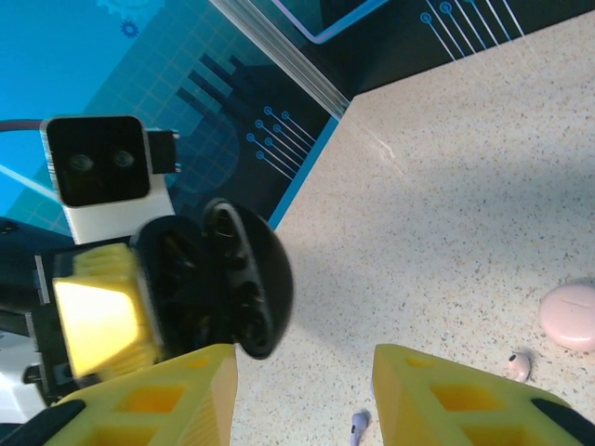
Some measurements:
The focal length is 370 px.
Determine if the pink case at column 569, row 316 is positioned left of the end effector. True or false?
False
If the jaws kept going straight ahead, would they pass within 0.6 in of the open case at column 224, row 280? True or false?
False
Please estimate how far the open case at column 224, row 280 lies ahead of the gripper tips along its pointing axis. (Unit: inches)
0.9 in
